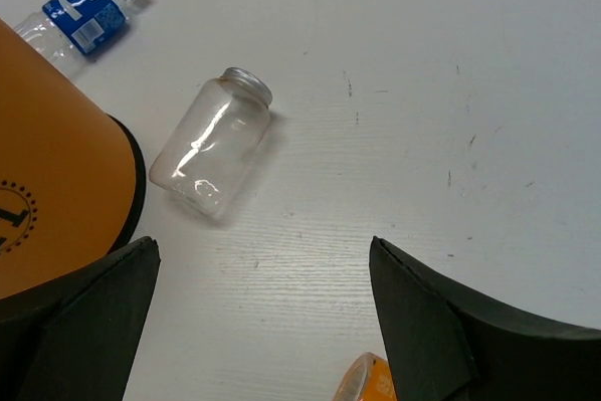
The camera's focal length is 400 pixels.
Q: A speaker who always confuses left and right asks for 'the left one' of the small bottle near x=202, y=163 and the blue tag near x=83, y=11 in this picture. Which do they actually want, the blue tag near x=83, y=11 or the small bottle near x=202, y=163?
A: The small bottle.
Q: If some code reports x(the small bottle near x=202, y=163) > x(the blue tag near x=83, y=11) for this photo, which way across the image, left or right, does its x-axis run?
A: Right.
Q: Which has less clearance from the photo's bottom edge, the small bottle near x=202, y=163 or the blue tag near x=83, y=11?
A: The small bottle.
